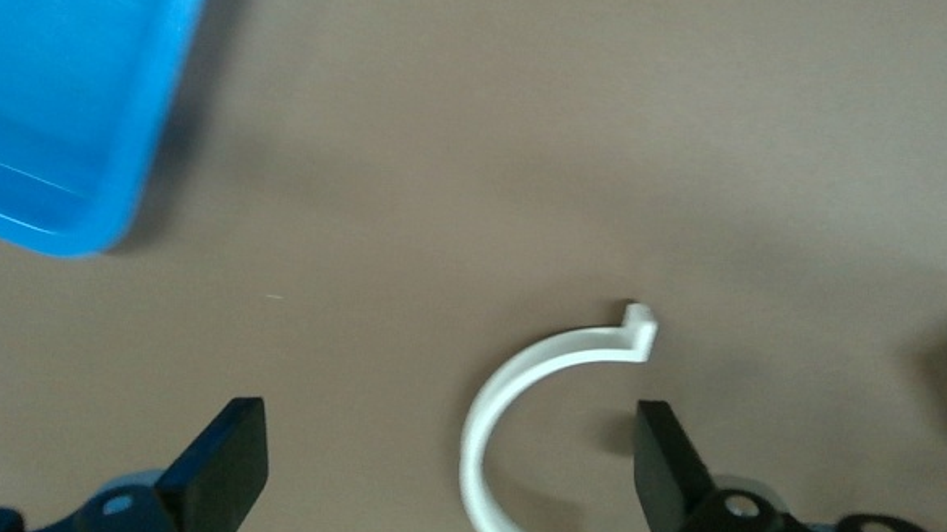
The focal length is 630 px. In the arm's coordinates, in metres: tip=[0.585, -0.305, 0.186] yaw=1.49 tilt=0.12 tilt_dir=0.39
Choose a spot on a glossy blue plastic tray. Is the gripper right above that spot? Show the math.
Glossy blue plastic tray: pixel (81, 46)
Spot straight below the gripper: (453, 244)
Gap right in the image ≈ -0.189 m
Gap up in the image ≈ 0.113 m
Image right, in the arm's axes = (cos(yaw), sin(yaw)) = (cos(1.49), sin(1.49)) = (0.081, 0.997)
Image up, in the arm's axes = (-sin(yaw), cos(yaw)) = (-0.997, 0.081)
Move = gap right × image right + gap up × image up = -0.189 × (0.081, 0.997) + 0.113 × (-0.997, 0.081) = (-0.128, -0.179) m
Goal = tip + move = (0.585, -0.305) + (-0.128, -0.179) = (0.457, -0.484) m
Length of the move = √((-0.128)² + (-0.179)²) = 0.220 m
Lined up (within 0.02 m)? 0.220 ≥ 0.02, so no
